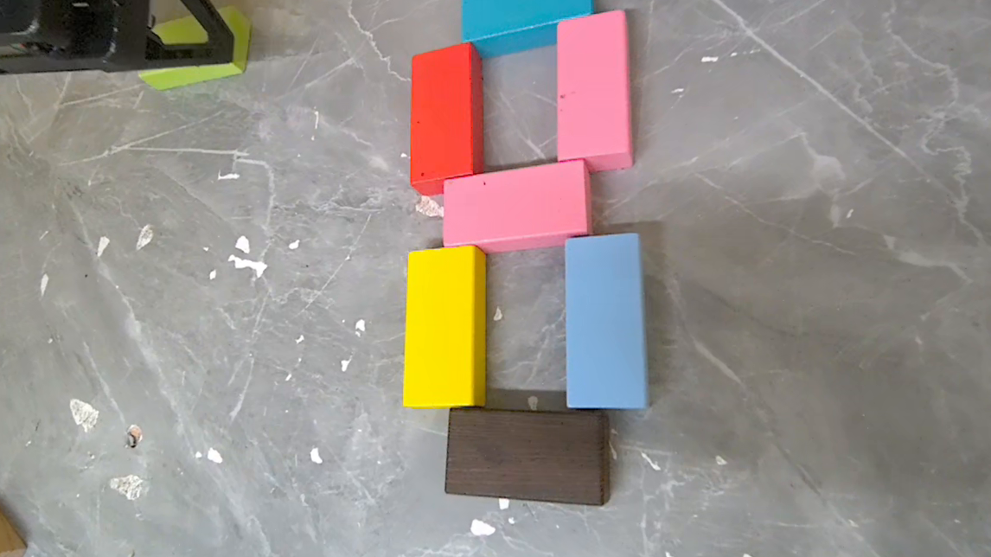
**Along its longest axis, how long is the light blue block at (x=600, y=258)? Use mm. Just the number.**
59

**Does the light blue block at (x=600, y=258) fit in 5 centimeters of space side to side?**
yes

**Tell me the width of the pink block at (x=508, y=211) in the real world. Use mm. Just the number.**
31

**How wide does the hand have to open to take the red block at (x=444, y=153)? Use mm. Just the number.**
31

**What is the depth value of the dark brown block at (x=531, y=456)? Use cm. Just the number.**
21.1

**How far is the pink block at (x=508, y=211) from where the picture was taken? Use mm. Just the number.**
236

